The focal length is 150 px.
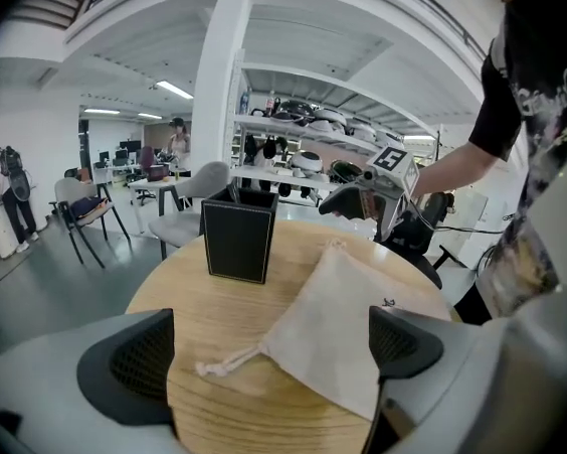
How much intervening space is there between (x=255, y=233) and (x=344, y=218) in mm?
1817

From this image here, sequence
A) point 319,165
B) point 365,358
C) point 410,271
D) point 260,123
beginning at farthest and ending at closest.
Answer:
point 319,165 → point 260,123 → point 410,271 → point 365,358

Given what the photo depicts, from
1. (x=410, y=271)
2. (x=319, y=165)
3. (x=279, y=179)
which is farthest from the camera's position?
(x=319, y=165)

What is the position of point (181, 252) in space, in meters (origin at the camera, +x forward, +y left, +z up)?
(0.241, 0.185, -0.044)

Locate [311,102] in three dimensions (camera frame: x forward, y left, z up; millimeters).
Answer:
(1412, -312, 1372)

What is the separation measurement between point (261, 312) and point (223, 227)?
0.12m

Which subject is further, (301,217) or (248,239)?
(301,217)

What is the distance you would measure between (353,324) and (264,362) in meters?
0.12

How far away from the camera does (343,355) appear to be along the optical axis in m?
0.12

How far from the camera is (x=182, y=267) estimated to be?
21.1 cm

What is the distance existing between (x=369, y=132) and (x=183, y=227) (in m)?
1.63

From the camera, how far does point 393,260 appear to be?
1.145ft

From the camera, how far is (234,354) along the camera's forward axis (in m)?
0.12

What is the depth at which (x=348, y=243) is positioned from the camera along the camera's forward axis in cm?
38.8

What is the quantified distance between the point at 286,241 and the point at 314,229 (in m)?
0.12

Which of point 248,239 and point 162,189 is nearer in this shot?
point 248,239

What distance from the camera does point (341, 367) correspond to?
10.9 cm

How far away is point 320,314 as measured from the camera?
0.548 ft

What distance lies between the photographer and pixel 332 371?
0.10 meters

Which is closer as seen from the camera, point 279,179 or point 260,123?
point 260,123

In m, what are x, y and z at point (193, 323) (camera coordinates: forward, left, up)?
(0.137, 0.102, -0.109)

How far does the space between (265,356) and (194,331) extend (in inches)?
3.26

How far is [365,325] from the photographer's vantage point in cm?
16.2
